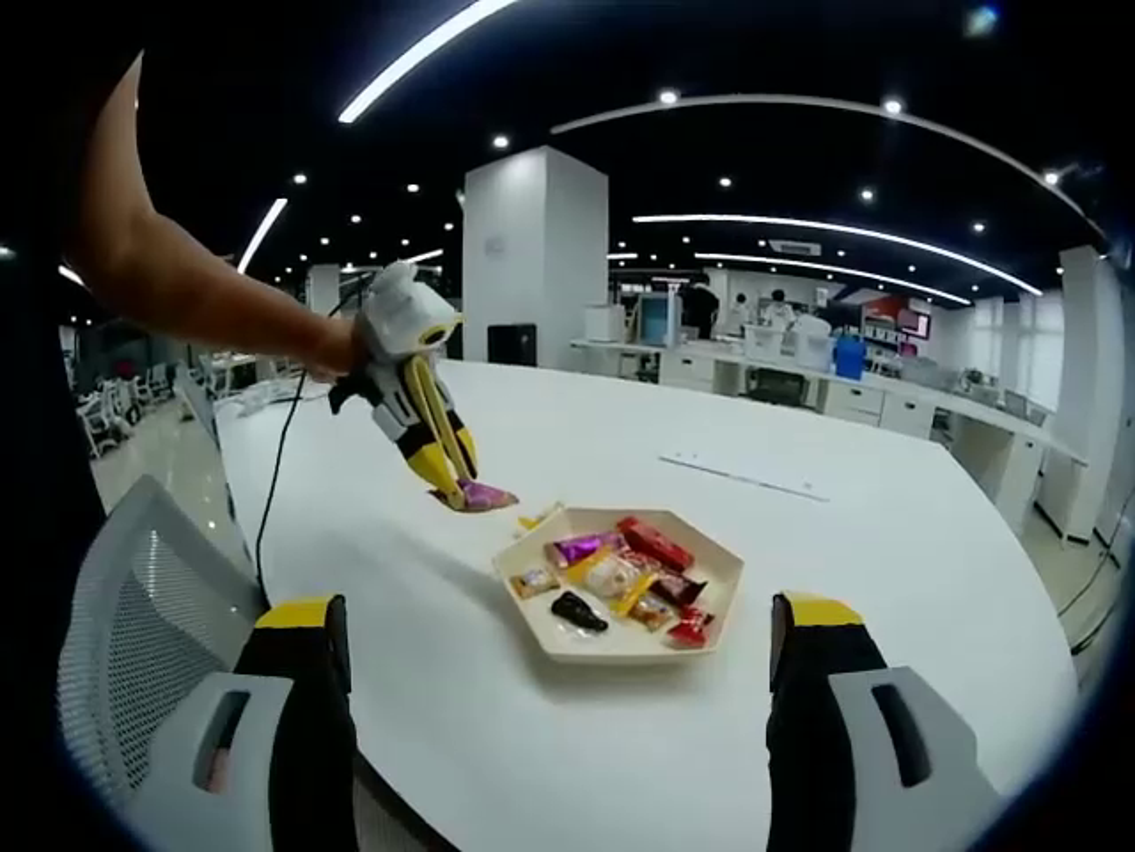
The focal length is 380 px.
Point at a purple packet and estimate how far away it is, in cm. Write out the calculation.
Location: (564, 551)
Edge pixels: (549, 557), (622, 542)
Size in pixels = sqrt((622 - 549)^2 + (557 - 542)^2) = 75 px
Real size ≈ 7.3 cm
Depth = focal length * real size / size in pixels = 380 * 7.3 / 75 = 37.0 cm
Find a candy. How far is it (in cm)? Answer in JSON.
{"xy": [570, 604], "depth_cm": 27.8}
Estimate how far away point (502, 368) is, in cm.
157.1
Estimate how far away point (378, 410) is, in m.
0.290
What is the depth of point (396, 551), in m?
0.359
